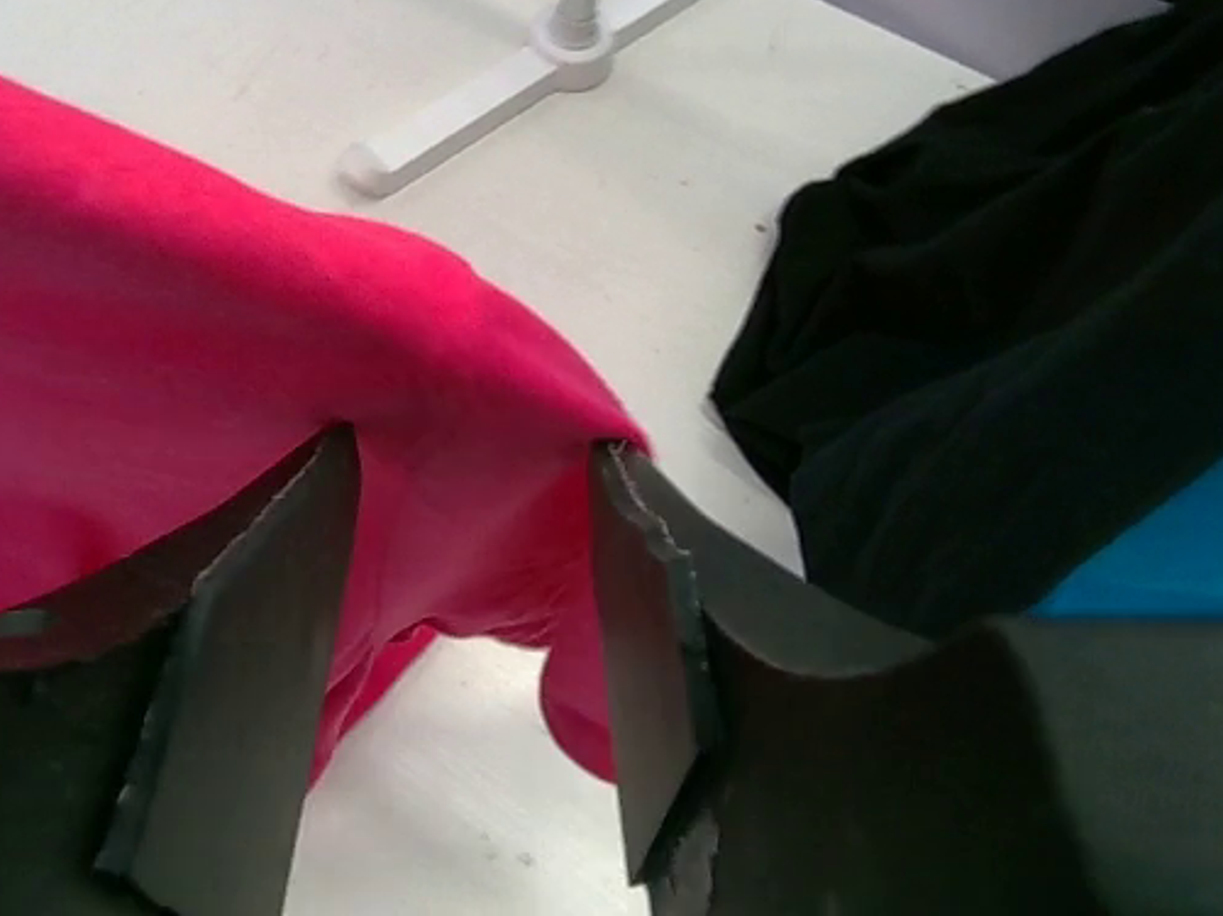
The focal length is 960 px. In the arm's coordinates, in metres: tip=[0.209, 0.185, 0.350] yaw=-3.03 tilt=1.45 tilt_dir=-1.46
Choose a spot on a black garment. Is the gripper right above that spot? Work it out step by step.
Black garment: pixel (931, 396)
Going straight down, the gripper lands at: (470, 450)
Offset right in the image ≈ 0.157 m
Offset up in the image ≈ 0.098 m
Image right, in the arm's axes = (cos(yaw), sin(yaw)) = (cos(-3.03), sin(-3.03)) = (-0.994, -0.111)
Image up, in the arm's axes = (-sin(yaw), cos(yaw)) = (0.111, -0.994)
Move = offset right · image right + offset up · image up = 0.157 · (-0.994, -0.111) + 0.098 · (0.111, -0.994) = (-0.145, -0.115) m
Goal = tip + move = (0.209, 0.185) + (-0.145, -0.115) = (0.064, 0.070) m
Length of the move = √((-0.145)² + (-0.115)²) = 0.185 m
Lined up (within 0.02 m)? 0.185 ≥ 0.02, so no
